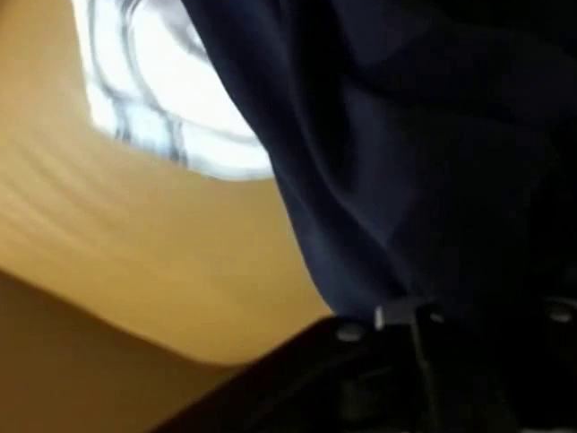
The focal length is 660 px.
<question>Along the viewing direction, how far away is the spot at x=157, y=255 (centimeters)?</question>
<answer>approx. 79.6 cm</answer>
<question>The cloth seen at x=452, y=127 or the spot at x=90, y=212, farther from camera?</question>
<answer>the spot at x=90, y=212</answer>
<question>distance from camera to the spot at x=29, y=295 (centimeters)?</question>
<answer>approx. 97.5 cm</answer>
